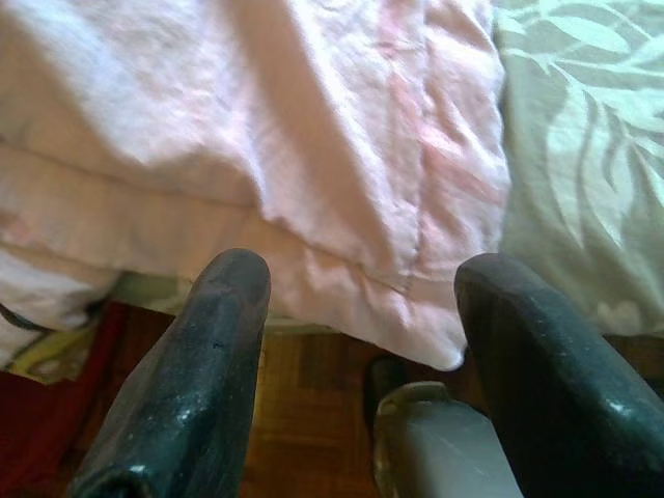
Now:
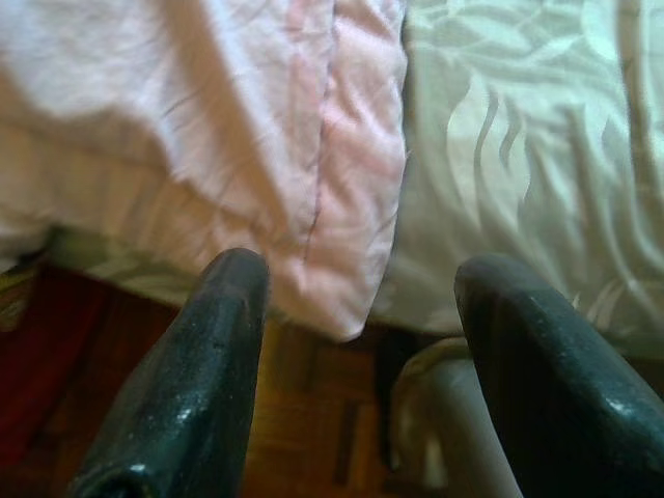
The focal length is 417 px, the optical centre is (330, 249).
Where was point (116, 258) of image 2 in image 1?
[182, 294]
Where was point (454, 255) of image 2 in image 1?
[556, 277]
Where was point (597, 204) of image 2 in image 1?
out of view
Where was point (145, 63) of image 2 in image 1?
[228, 93]
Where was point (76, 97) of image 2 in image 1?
[160, 139]
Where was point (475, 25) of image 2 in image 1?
[569, 27]
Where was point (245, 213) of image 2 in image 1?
[342, 250]
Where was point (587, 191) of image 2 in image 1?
out of view
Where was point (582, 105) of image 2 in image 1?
out of view
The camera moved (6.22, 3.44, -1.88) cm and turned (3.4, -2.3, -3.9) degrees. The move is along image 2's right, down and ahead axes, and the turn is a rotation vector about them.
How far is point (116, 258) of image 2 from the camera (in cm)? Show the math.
In image 1: (182, 294)
Lens distortion: small
With the camera's turn undone = (182, 294) rotated by (-3.4, 2.3, 3.9) degrees = (196, 309)
Disparity in x = 196 - 116 = 80 px
Pixels from centre = 196 - 330 = -134 px
Depth = (focal length * move right - pixels from centre * move ahead) / disparity = (417 * 6.22 - (-134) * (-1.88)) / 80 = (2593.74 - 251.92) / 80 = 2341.82 / 80 = 29.3 cm
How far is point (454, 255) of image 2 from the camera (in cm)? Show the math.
In image 1: (556, 277)
Lens distortion: small
With the camera's turn undone = (556, 277) rotated by (-3.4, 2.3, 3.9) degrees = (576, 319)
Disparity in x = 576 - 454 = 122 px
Pixels from centre = 576 - 330 = 246 px
Depth = (focal length * move right - pixels from centre * move ahead) / disparity = (417 * 6.22 - 246 * (-1.88)) / 122 = (2593.74 - (-462.48)) / 122 = 3056.22 / 122 = 25.1 cm
